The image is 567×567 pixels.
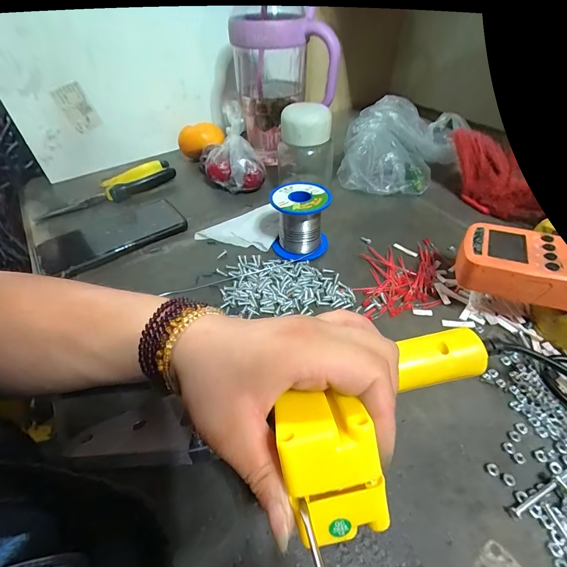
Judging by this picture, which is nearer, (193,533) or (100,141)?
(193,533)

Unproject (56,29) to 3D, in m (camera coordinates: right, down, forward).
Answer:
(-0.275, -0.308, 0.373)

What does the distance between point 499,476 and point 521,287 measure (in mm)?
140

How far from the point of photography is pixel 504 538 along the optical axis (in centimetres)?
18.0

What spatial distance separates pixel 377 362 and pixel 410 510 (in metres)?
0.117

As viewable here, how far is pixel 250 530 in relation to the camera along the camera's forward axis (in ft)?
0.605

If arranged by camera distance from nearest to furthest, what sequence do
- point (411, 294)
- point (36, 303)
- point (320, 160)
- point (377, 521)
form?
point (377, 521)
point (36, 303)
point (411, 294)
point (320, 160)

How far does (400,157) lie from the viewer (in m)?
0.443

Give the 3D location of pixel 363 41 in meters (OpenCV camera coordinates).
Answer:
(0.179, -0.540, 0.686)

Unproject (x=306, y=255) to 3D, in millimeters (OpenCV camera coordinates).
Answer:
(26, -32, 344)

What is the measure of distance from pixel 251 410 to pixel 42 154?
51.5 cm

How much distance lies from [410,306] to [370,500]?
0.202 m

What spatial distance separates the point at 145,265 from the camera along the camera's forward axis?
35.3cm

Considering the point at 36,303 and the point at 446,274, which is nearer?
the point at 36,303

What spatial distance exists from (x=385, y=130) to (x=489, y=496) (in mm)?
438

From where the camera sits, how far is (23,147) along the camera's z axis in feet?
1.450

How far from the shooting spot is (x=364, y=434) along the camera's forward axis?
0.128m

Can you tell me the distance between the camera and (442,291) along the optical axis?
0.307 m

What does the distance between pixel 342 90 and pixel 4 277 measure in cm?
69.9

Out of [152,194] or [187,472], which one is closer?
[187,472]

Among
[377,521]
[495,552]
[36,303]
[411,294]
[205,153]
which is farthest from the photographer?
[205,153]

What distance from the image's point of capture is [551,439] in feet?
0.705

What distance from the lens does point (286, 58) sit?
0.448 metres
